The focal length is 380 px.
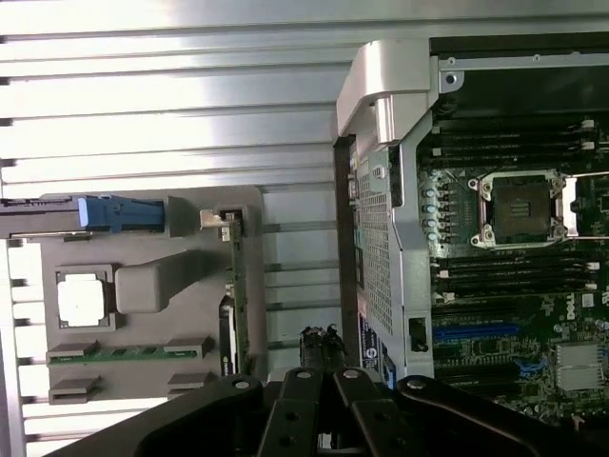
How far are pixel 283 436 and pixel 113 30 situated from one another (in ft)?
1.377

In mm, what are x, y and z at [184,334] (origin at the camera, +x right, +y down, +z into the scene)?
(-119, 102, 373)

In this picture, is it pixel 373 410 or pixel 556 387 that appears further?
pixel 556 387

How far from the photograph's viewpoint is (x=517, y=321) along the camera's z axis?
36.9 cm

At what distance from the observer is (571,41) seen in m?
0.212

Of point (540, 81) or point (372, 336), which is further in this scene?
point (372, 336)

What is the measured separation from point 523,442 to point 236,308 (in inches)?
9.57

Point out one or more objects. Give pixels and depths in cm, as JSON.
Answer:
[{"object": "open computer case", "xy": [380, 104], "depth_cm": 21.8}, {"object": "hard drive", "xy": [119, 210], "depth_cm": 24.8}, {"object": "grey holder", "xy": [195, 314], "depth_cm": 37.3}, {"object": "gpu", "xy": [237, 294], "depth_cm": 30.0}]

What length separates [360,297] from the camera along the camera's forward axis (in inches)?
13.70

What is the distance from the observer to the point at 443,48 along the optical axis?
0.684 feet

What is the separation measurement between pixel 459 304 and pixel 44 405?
1.413ft

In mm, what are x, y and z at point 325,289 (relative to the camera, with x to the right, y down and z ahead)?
(23, 58, 382)

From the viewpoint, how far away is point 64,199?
219 millimetres

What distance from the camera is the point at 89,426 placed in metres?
0.380

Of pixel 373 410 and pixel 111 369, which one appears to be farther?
pixel 111 369

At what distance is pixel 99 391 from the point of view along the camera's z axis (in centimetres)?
36.9

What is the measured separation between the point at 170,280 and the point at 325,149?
201 millimetres

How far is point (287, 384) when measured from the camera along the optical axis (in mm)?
102
